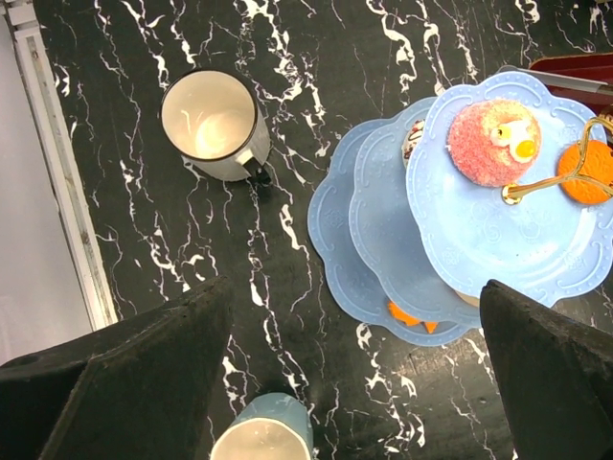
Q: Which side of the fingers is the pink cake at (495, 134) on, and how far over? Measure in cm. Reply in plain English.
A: For the fingers to line up with the pink cake at (495, 134), the hand should shift 8.0 centimetres right.
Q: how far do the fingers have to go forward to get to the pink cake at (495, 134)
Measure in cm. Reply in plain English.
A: For the fingertips to be even with the pink cake at (495, 134), the arm must advance 11.6 centimetres.
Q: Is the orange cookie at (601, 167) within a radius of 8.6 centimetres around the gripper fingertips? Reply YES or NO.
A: NO
